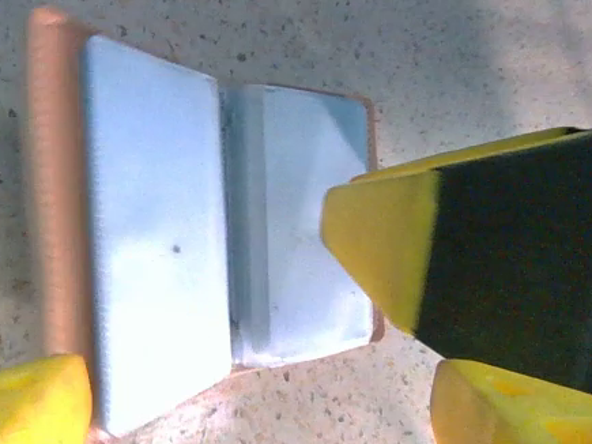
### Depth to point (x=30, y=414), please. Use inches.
2.8

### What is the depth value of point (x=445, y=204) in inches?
4.2

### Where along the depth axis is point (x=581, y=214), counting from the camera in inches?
3.9

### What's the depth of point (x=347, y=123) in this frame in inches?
8.1

